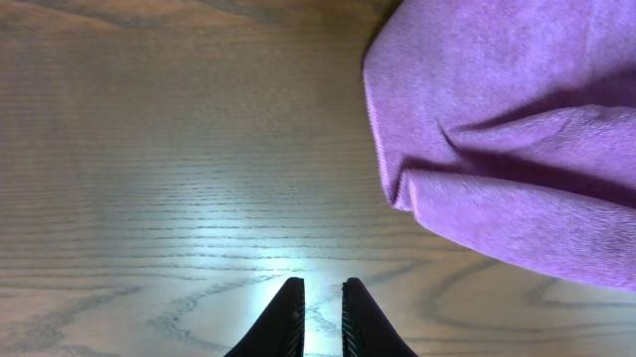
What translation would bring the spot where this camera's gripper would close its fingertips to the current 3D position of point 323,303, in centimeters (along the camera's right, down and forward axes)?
(0.3, 6.7, 16.3)

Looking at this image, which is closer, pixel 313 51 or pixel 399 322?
pixel 313 51

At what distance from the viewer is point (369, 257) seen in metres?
0.254

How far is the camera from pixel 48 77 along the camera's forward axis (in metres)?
0.204

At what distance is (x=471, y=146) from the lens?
23.8 cm

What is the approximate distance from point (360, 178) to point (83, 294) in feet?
0.729

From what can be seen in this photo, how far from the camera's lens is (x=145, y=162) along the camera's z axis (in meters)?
0.221

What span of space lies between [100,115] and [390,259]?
23.1cm

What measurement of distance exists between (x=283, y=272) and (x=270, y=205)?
54 mm

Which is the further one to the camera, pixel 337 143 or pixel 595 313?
pixel 595 313

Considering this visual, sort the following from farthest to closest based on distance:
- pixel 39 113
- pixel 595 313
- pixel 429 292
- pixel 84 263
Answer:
pixel 595 313 > pixel 429 292 > pixel 84 263 > pixel 39 113

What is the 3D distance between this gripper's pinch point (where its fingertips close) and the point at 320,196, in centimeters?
14.6

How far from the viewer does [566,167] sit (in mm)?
247

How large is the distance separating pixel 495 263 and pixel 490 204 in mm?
66

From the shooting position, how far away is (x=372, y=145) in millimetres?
235

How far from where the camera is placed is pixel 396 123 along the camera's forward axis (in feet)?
0.750

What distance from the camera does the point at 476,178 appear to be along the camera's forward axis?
235 millimetres

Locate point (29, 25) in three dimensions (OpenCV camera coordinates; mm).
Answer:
(-179, -95, 197)

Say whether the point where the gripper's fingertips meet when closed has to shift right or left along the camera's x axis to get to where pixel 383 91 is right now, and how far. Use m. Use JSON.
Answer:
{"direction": "right", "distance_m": 0.044}

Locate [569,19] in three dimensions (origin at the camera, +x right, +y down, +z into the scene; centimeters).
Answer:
(17.4, -11.2, 22.3)

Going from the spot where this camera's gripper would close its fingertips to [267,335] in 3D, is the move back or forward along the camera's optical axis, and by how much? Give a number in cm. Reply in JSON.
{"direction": "back", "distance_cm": 3.4}

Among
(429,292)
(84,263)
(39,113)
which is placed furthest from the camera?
(429,292)

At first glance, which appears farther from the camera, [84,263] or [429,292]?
[429,292]

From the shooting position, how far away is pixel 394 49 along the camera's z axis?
21.9cm

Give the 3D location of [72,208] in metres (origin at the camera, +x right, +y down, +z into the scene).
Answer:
(-0.173, 0.021, 0.223)

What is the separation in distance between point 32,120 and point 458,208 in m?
0.298

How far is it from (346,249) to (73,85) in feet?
0.716
